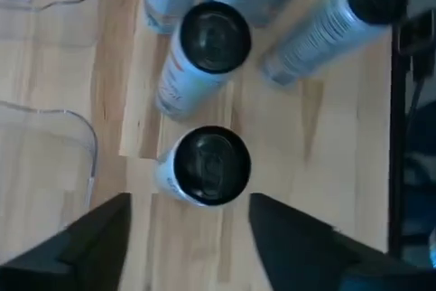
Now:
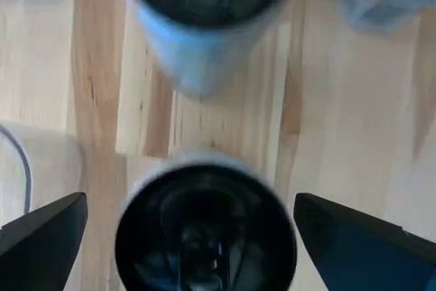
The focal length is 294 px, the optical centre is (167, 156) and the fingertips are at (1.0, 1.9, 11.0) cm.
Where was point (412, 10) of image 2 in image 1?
[297, 79]
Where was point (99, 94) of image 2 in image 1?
[109, 114]
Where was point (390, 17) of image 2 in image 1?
[287, 82]
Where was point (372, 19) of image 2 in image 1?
[278, 83]
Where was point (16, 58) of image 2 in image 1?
[48, 85]
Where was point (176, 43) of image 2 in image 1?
[196, 77]
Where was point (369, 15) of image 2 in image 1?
[276, 80]
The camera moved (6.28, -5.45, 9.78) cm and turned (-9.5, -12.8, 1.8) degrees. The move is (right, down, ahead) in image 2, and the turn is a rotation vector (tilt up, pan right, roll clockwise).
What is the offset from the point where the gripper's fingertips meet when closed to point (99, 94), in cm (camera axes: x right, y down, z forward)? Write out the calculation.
Match in image 1: (109, 114)
Lens distortion: small
Without the rotation = (109, 114) rotated by (9.5, 12.8, -1.8) degrees = (173, 65)
Parallax in x = 173 - 99 = 74 px
Pixels from centre = 173 - 167 = 6 px
Depth = (focal length * move right - pixels from centre * move ahead) / parallax = (294 * 6.28 - 6 * 9.78) / 74 = (1846.32 - 58.68) / 74 = 1787.64 / 74 = 24.2 cm
Right of the camera = (x - centre x) * depth / focal length = (99 - 167) * 24.2 / 294 = -5.6 cm
Down from the camera = (y - centre y) * depth / focal length = (94 - 156) * 24.2 / 294 = -5.1 cm
Offset = (right, down, depth) - fingertips = (-5.6, -5.1, 24.2) - (1.0, 1.9, 11.0) = (-6.6, -7.0, 13.2) cm
Between the fingers? no
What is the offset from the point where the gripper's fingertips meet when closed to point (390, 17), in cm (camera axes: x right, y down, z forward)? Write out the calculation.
Match in image 1: (287, 82)
Lens distortion: small, but there's too little parallax to triangulate reliably
Depth by eye ≈ 19.9 cm
Right of the camera ≈ 15.3 cm
Down from the camera ≈ -9.5 cm
Offset = (right, down, depth) - fingertips = (15.3, -9.5, 19.9) - (1.0, 1.9, 11.0) = (14.3, -11.4, 8.9) cm
Between the fingers? no
